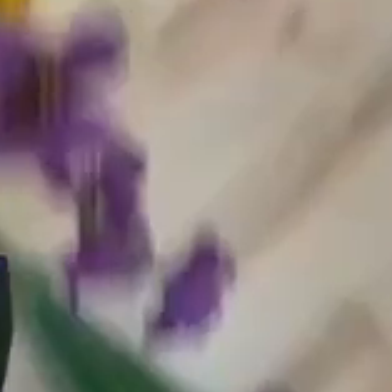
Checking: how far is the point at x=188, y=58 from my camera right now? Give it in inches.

17.0 inches

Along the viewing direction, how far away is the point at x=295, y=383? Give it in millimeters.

414 millimeters

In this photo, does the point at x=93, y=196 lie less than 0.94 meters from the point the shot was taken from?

yes

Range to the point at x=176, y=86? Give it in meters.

0.426 meters

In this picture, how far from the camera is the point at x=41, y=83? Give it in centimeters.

40.6 centimeters

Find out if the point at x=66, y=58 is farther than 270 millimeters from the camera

yes

